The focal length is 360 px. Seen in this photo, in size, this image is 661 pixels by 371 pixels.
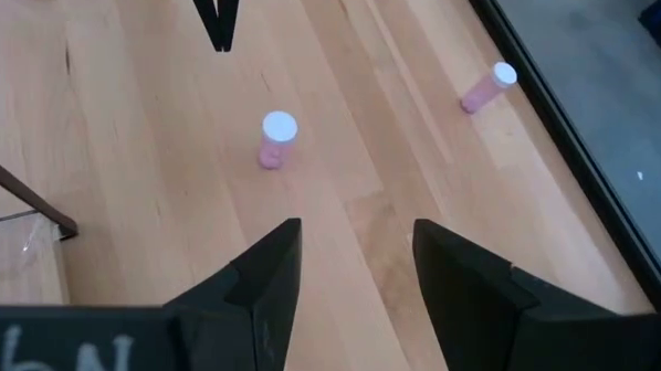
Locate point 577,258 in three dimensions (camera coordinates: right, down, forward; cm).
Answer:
(26.0, 7.8, 38.5)

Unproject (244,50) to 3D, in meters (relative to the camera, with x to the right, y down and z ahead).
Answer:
(-0.088, -0.138, 0.362)

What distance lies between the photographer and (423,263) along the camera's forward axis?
0.101 meters

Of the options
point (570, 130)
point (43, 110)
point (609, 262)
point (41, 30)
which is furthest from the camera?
point (570, 130)

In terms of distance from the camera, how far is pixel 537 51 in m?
1.748

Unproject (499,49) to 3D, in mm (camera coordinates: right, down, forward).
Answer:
(219, -178, 470)

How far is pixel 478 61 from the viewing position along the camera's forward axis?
1.488 ft

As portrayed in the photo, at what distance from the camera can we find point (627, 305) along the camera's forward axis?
0.381m

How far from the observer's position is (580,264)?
0.383m

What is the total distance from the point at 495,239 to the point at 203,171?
28.9 centimetres

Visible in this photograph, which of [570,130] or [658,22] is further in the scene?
[658,22]

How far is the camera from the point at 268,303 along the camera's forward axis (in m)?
0.072

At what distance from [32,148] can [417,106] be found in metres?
0.359

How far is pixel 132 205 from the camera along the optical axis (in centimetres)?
27.9

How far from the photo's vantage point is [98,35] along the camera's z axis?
1.058ft

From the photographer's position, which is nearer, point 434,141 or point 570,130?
point 434,141

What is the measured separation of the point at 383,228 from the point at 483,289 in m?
0.264

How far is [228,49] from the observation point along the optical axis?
20.7 cm

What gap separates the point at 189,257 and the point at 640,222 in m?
1.894

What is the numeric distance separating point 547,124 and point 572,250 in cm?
15.3

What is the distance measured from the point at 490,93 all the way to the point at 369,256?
21.6cm

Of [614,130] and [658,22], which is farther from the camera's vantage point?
[658,22]

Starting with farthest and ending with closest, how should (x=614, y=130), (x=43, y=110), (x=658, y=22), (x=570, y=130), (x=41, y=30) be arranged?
(x=658, y=22) → (x=614, y=130) → (x=570, y=130) → (x=41, y=30) → (x=43, y=110)
